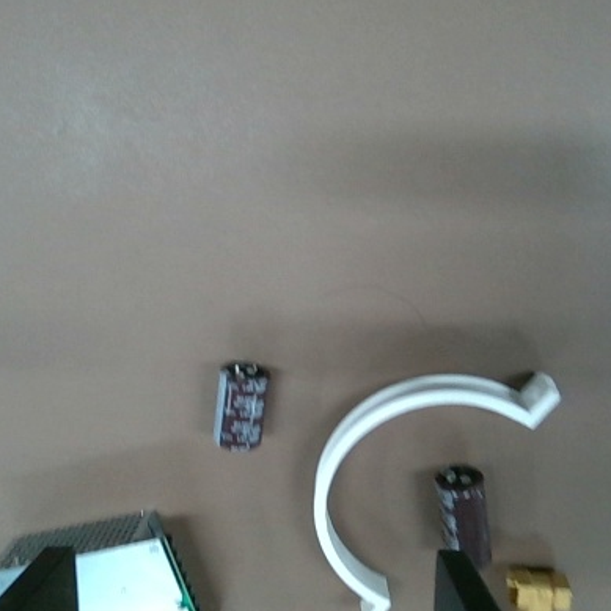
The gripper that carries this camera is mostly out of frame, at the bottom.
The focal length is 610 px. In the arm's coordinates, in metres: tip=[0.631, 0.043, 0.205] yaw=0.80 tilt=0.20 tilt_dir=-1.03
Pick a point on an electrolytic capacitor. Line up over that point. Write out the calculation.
Electrolytic capacitor: at (457, 482)
Going straight down, the gripper lands at: (295, 355)
Error right in the picture ≈ 0.099 m
Error up in the picture ≈ -0.076 m
Picture right, in the arm's axes = (cos(yaw), sin(yaw)) = (cos(0.80), sin(0.80)) = (0.697, 0.717)
Picture up, in the arm's axes = (-sin(yaw), cos(yaw)) = (-0.717, 0.697)
Move = error right × picture right + error up × picture up = 0.099 × (0.697, 0.717) + (-0.076) × (-0.717, 0.697) = (0.123, 0.018) m
Target = tip + move = (0.631, 0.043) + (0.123, 0.018) = (0.754, 0.061) m
Length of the move = √(0.123² + 0.018²) = 0.124 m
Already lined up (within 0.02 m)? 0.124 ≥ 0.02, so no
